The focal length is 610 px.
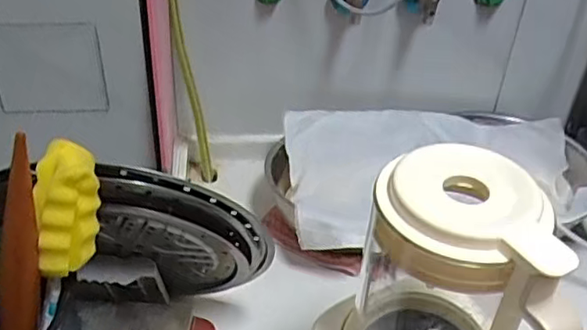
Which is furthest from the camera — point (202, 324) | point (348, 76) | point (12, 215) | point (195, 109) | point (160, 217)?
point (348, 76)

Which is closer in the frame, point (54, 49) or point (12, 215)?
point (12, 215)

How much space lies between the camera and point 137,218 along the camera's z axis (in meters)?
0.577

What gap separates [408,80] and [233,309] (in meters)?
0.501

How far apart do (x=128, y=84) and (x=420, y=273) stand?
35.5 cm

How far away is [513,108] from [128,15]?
0.674m

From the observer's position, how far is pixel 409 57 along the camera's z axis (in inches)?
37.36

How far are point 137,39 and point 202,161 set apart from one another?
1.235 feet

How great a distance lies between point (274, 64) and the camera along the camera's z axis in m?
1.044

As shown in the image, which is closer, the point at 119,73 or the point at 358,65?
the point at 119,73

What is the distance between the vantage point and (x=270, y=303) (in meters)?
0.752

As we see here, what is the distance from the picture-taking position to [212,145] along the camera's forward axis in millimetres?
952

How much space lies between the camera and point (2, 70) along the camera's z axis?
0.595m

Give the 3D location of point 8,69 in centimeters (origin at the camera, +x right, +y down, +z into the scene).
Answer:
(-27.6, -9.3, 59.4)

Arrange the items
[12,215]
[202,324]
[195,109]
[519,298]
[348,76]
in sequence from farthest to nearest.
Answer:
[348,76] → [195,109] → [202,324] → [12,215] → [519,298]

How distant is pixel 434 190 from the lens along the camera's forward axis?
1.413 ft

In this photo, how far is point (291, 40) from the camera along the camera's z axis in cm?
95.8

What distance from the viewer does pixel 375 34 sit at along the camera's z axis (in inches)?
34.13

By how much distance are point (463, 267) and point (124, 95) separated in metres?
0.383

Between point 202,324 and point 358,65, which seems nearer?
point 202,324

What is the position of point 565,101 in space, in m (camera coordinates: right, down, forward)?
(0.451, -0.106, 1.020)

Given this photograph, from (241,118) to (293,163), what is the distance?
384 millimetres

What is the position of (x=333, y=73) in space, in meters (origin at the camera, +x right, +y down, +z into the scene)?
(0.066, -0.151, 1.010)
